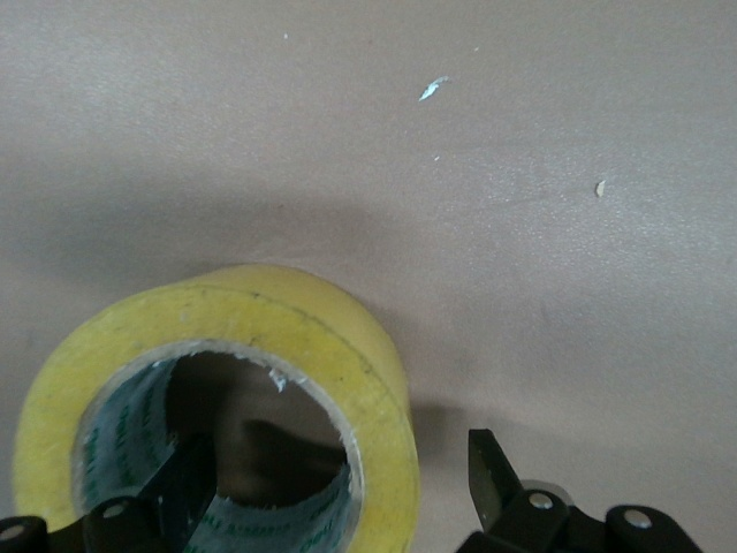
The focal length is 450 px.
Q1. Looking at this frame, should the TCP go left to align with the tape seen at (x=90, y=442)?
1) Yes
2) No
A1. 1

